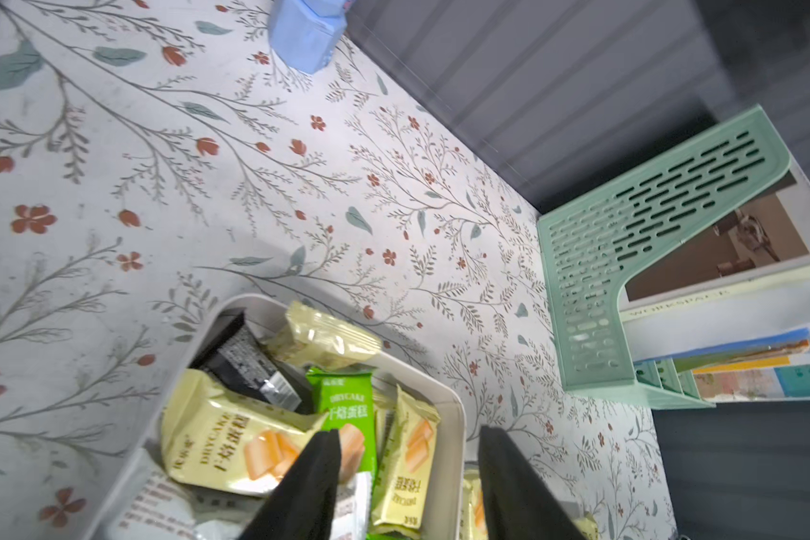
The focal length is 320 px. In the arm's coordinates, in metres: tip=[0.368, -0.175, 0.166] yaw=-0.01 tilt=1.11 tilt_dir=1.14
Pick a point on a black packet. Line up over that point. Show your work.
Black packet: pixel (235, 359)
Going straight down, the gripper lands at: (270, 445)
Offset right in the picture ~ -0.024 m
Offset up in the picture ~ 0.042 m
Picture right, in the arm's axes = (cos(yaw), sin(yaw)) = (cos(-0.01), sin(-0.01)) = (1.000, -0.010)
Picture up, in the arm's axes = (-sin(yaw), cos(yaw)) = (0.010, 1.000)
Move = offset right * picture right + offset up * picture up = -0.024 * (1.000, -0.010) + 0.042 * (0.010, 1.000) = (-0.024, 0.042) m
Target = tip + move = (0.368, -0.175) + (-0.024, 0.042) = (0.344, -0.133) m
Length of the move = sqrt((-0.024)**2 + 0.042**2) = 0.048 m
Already lined up (within 0.02 m)? 0.048 >= 0.02, so no
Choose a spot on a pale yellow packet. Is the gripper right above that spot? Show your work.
Pale yellow packet: pixel (232, 440)
Going straight down, the gripper lands at: (270, 445)
Offset right in the picture ~ -0.020 m
Offset up in the picture ~ 0.002 m
Picture right, in the arm's axes = (cos(yaw), sin(yaw)) = (cos(-0.01), sin(-0.01)) = (1.000, -0.010)
Picture up, in the arm's axes = (-sin(yaw), cos(yaw)) = (0.010, 1.000)
Move = offset right * picture right + offset up * picture up = -0.020 * (1.000, -0.010) + 0.002 * (0.010, 1.000) = (-0.020, 0.002) m
Target = tip + move = (0.368, -0.175) + (-0.020, 0.002) = (0.348, -0.173) m
Length of the move = sqrt((-0.020)**2 + 0.002**2) = 0.02010 m
Lined up (within 0.02 m)? 0.02010 >= 0.02, so no
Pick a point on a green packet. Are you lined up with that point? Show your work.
Green packet: pixel (343, 393)
Going straight down, the gripper lands at: (270, 445)
Offset right in the picture ~ 0.047 m
Offset up in the picture ~ 0.029 m
Picture right, in the arm's axes = (cos(yaw), sin(yaw)) = (cos(-0.01), sin(-0.01)) = (1.000, -0.010)
Picture up, in the arm's axes = (-sin(yaw), cos(yaw)) = (0.010, 1.000)
Move = offset right * picture right + offset up * picture up = 0.047 * (1.000, -0.010) + 0.029 * (0.010, 1.000) = (0.047, 0.029) m
Target = tip + move = (0.368, -0.175) + (0.047, 0.029) = (0.415, -0.146) m
Length of the move = sqrt(0.047**2 + 0.029**2) = 0.055 m
Lined up (within 0.02 m)? 0.055 >= 0.02, so no
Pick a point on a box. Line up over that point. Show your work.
Box: pixel (264, 312)
Going straight down, the gripper lands at: (270, 445)
Offset right in the picture ~ -0.017 m
Offset up in the picture ~ 0.068 m
Picture right, in the arm's axes = (cos(yaw), sin(yaw)) = (cos(-0.01), sin(-0.01)) = (1.000, -0.010)
Picture up, in the arm's axes = (-sin(yaw), cos(yaw)) = (0.010, 1.000)
Move = offset right * picture right + offset up * picture up = -0.017 * (1.000, -0.010) + 0.068 * (0.010, 1.000) = (-0.016, 0.068) m
Target = tip + move = (0.368, -0.175) + (-0.016, 0.068) = (0.352, -0.107) m
Length of the move = sqrt((-0.016)**2 + 0.068**2) = 0.070 m
Already lined up (within 0.02 m)? 0.070 >= 0.02, so no
